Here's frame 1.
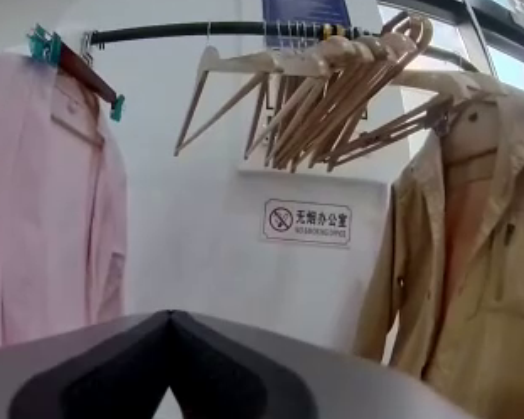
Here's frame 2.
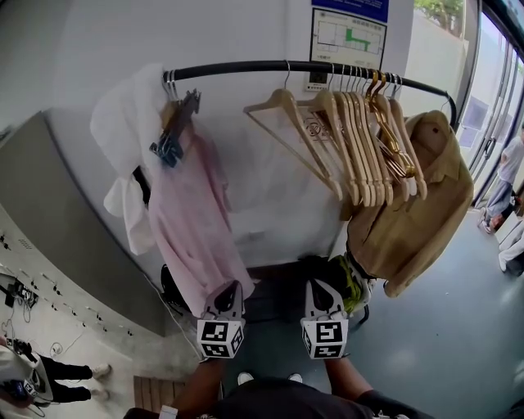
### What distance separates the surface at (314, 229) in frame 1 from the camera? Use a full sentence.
From where the picture was taken, the surface at (314, 229) in frame 1 is about 727 millimeters away.

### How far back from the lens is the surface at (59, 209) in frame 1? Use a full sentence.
The z-distance from the camera to the surface at (59, 209) in frame 1 is 316 millimeters.

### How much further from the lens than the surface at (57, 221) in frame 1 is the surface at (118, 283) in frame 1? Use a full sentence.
Relative to the surface at (57, 221) in frame 1, the surface at (118, 283) in frame 1 is further back by 193 millimeters.

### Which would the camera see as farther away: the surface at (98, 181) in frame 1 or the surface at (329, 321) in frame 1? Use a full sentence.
Comparing the surface at (329, 321) in frame 1 and the surface at (98, 181) in frame 1, the more distant object is the surface at (329, 321) in frame 1.

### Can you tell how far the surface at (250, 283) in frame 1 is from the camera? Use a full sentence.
The range from the camera to the surface at (250, 283) in frame 1 is 689 millimeters.

